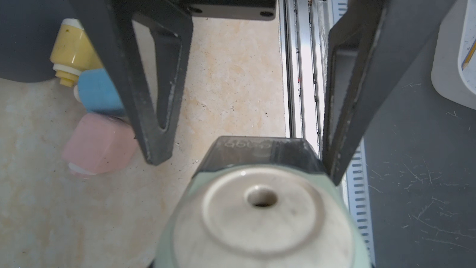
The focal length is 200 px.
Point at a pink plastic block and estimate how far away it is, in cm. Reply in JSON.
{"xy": [99, 149], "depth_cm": 26.0}
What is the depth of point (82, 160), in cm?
25.8
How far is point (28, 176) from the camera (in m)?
0.316
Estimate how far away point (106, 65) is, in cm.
7.2
